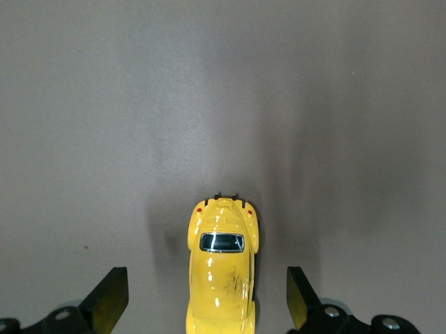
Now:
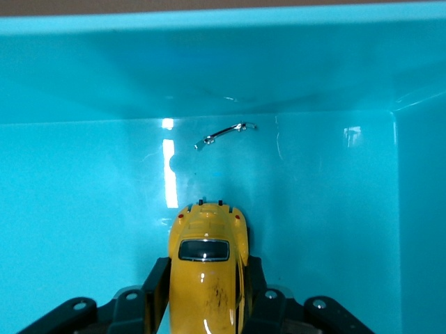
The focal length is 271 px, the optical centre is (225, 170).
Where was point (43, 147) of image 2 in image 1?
out of view
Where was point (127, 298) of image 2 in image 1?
on the gripper
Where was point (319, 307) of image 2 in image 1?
on the gripper
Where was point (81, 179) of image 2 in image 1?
out of view
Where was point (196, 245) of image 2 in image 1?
moved
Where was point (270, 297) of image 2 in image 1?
on the gripper
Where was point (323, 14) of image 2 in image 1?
out of view
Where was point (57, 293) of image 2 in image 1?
out of view
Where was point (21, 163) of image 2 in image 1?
out of view
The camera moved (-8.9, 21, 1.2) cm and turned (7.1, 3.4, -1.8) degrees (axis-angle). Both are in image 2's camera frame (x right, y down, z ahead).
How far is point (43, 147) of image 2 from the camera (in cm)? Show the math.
In image 1: out of view, so can't triangulate
Estimated depth ≈ 17.6 cm
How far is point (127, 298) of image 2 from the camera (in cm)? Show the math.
In image 1: it moves with the camera, so can't triangulate
Estimated depth ≈ 11.4 cm
